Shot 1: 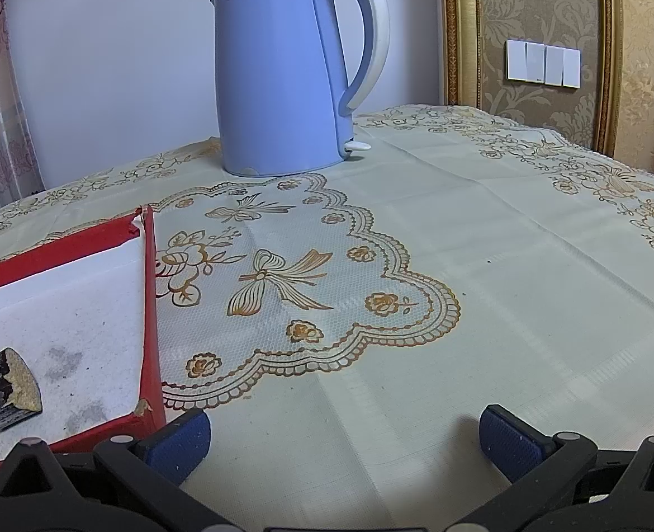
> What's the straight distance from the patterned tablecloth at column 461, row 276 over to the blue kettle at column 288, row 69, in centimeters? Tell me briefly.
About 27 cm.
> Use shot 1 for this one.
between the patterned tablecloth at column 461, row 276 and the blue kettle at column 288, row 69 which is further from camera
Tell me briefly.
Farther: the blue kettle
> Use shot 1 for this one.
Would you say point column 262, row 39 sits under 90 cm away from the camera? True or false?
True.
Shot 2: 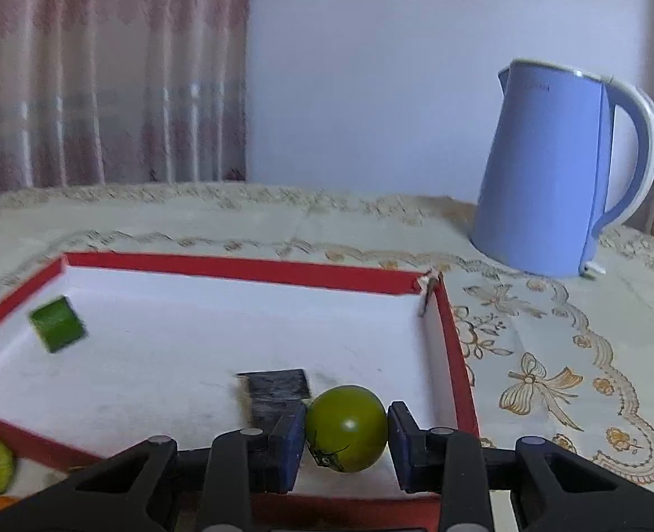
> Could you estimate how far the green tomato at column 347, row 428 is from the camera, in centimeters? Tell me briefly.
About 13 cm.
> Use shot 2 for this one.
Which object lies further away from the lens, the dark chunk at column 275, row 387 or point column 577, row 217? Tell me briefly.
Point column 577, row 217, I'd say.
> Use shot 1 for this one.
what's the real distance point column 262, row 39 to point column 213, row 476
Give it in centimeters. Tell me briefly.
The distance is about 38 cm.
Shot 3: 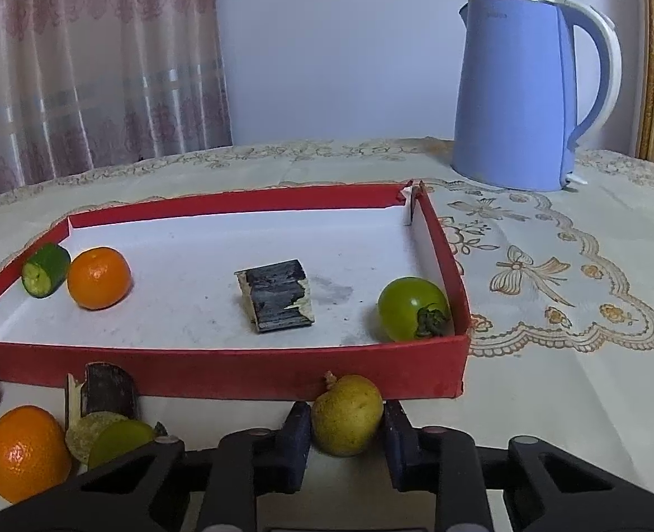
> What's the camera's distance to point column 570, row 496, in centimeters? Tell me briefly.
It's about 6 cm away.
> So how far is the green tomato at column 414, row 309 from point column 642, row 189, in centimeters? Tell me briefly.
Somewhere around 49 cm.
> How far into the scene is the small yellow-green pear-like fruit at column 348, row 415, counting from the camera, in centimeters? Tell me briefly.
It's 13 cm away.
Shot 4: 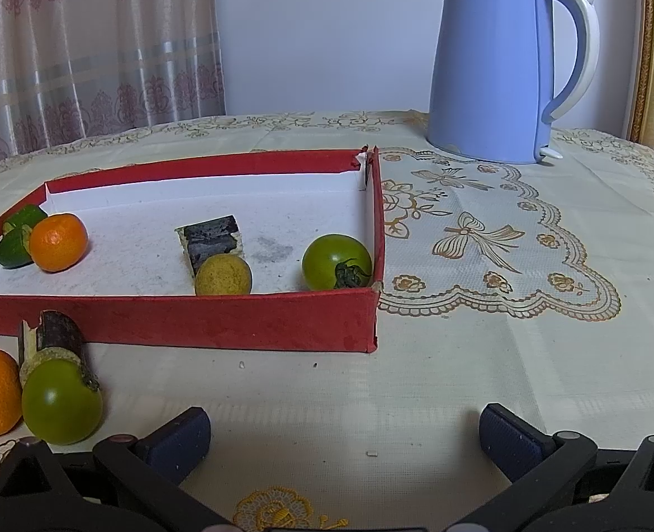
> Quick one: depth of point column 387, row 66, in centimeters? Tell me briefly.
Close to 105 cm.
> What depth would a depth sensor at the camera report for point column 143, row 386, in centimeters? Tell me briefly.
Somewhere near 17 cm.
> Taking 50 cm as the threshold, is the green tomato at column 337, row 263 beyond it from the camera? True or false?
False.
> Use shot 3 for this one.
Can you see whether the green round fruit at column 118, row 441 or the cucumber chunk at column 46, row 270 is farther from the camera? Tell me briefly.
The cucumber chunk is deeper.
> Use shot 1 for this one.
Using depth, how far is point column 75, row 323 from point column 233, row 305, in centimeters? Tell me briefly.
It's about 10 cm.
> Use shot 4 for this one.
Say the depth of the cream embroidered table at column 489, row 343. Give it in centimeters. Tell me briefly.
Around 18 cm.
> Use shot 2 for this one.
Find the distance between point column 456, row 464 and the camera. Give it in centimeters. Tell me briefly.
That's 8 cm.
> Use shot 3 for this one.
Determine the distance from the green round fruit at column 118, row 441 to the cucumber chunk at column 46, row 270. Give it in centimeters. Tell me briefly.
Estimated: 21 cm.
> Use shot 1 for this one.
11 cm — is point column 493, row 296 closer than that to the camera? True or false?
False.
